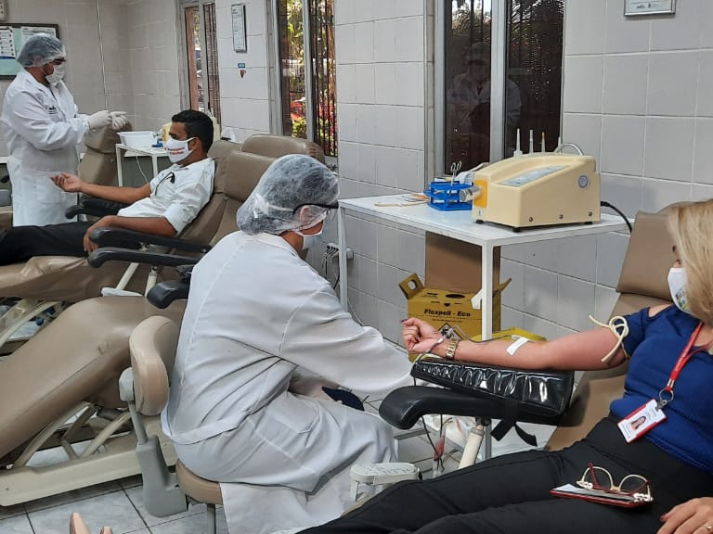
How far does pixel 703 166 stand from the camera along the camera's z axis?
2515 mm

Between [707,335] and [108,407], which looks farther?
[108,407]

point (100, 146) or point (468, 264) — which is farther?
point (100, 146)

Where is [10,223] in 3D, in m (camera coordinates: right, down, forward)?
(-1.99, -0.25, 5.01)

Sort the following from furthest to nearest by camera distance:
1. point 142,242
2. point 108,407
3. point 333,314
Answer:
point 142,242
point 108,407
point 333,314

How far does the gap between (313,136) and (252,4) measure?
914 mm

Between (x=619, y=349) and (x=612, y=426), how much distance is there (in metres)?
0.21

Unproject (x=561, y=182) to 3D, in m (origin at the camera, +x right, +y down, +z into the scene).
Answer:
(0.59, -0.24, 2.42)

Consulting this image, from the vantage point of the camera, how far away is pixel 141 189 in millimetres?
4042

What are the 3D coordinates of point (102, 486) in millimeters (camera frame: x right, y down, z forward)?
(-831, 720, 2830)

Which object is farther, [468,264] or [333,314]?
[468,264]

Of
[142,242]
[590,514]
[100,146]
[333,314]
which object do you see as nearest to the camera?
[590,514]

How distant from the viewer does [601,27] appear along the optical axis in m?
2.80

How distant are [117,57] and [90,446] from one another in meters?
5.81

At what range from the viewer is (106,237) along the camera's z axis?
3414 millimetres

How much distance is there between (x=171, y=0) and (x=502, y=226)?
4.85 metres

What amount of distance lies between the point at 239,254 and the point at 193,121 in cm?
178

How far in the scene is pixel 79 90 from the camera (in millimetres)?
7709

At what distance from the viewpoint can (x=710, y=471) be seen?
156cm

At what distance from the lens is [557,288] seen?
3.15m

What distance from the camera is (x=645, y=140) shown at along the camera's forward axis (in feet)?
8.86

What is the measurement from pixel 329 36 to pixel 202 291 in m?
2.83

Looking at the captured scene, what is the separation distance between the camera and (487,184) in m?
2.48
